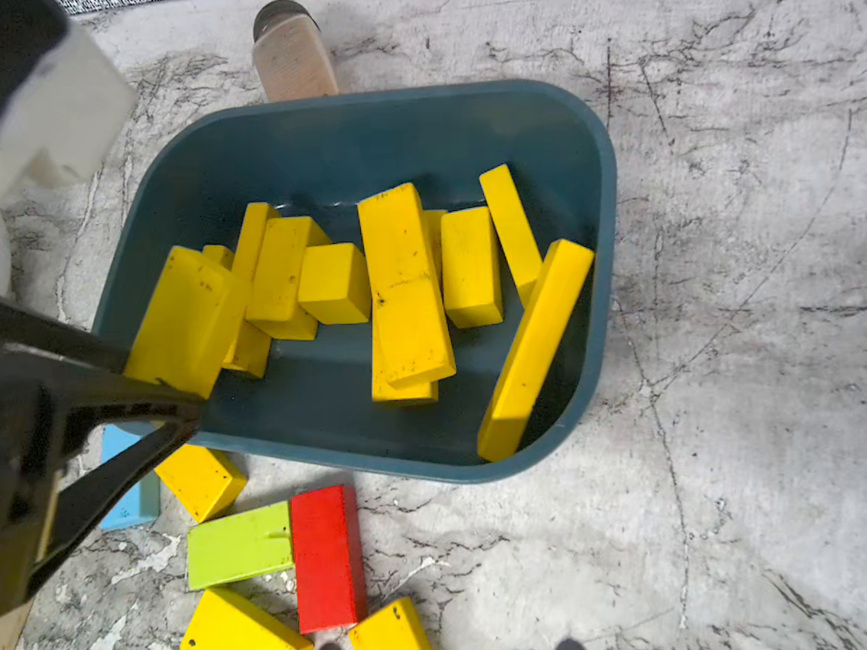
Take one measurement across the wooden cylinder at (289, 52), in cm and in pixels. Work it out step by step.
Real span: about 4.4 cm
Edges: (254, 65), (323, 41)
Span in the image = sqrt((323 - 254)^2 + (65 - 41)^2) = 73 px
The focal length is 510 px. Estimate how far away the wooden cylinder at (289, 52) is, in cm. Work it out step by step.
Distance = focal length * real span / span in the image = 510 * 4.4 / 73 = 30.7 cm
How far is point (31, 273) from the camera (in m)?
0.385
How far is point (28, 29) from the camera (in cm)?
8.8
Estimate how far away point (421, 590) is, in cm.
24.4
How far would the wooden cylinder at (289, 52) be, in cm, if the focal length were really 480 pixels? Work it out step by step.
Distance = focal length * real span / span in the image = 480 * 4.4 / 73 = 28.9 cm
